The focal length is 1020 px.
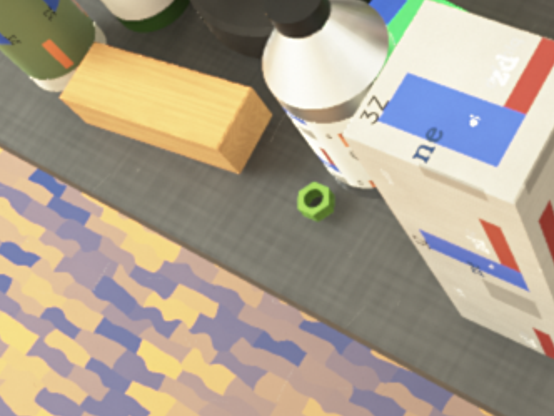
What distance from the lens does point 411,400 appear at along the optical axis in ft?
4.097

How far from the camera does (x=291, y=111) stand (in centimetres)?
53.6

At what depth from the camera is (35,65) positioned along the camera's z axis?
2.326 feet

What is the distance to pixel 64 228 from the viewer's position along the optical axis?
5.120 ft

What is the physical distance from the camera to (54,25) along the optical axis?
689 millimetres

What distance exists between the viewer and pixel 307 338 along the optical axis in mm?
1337

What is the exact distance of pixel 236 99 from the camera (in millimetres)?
632

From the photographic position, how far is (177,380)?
54.44 inches

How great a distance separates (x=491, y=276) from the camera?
1.464ft
